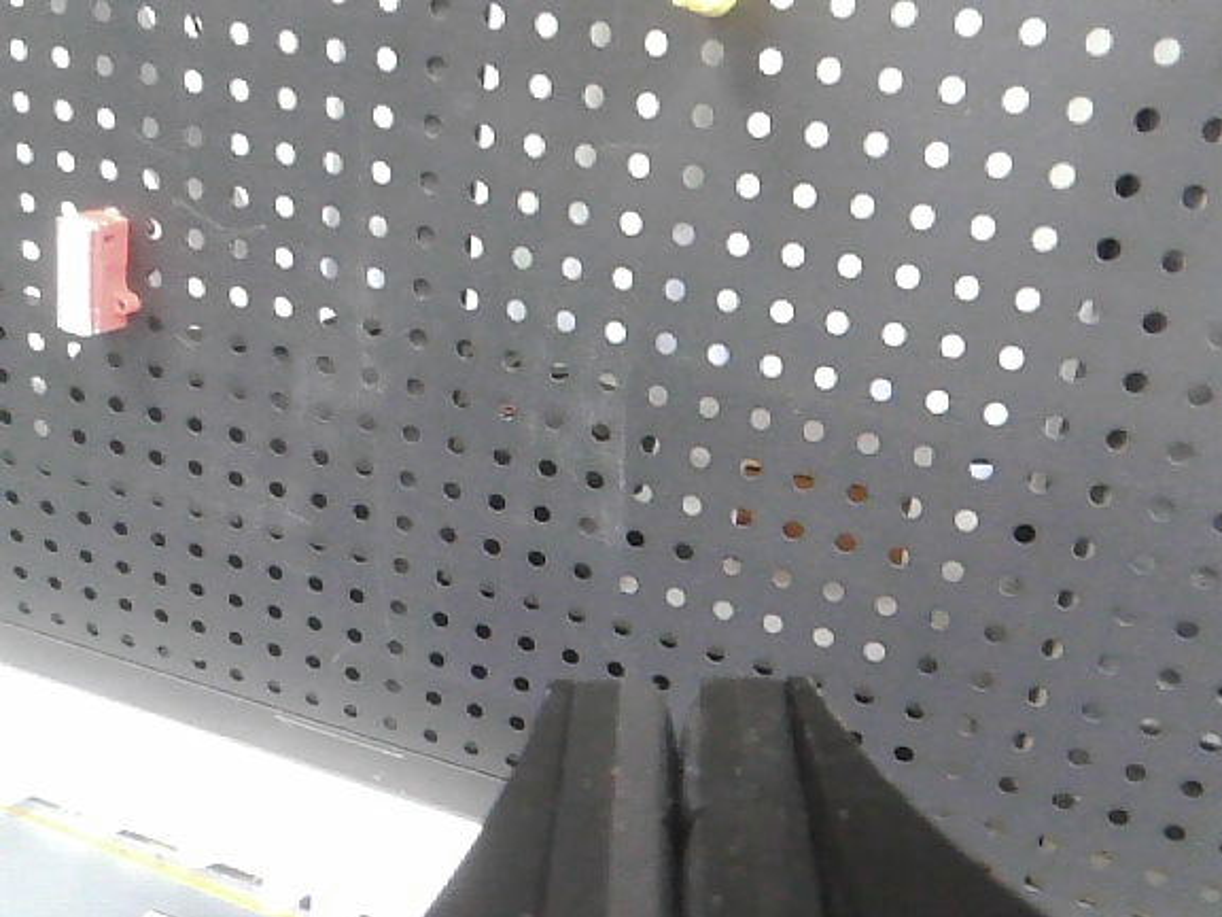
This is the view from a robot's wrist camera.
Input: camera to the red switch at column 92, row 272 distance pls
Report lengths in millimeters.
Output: 343 mm
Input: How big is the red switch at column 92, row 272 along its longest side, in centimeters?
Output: 4.0 cm
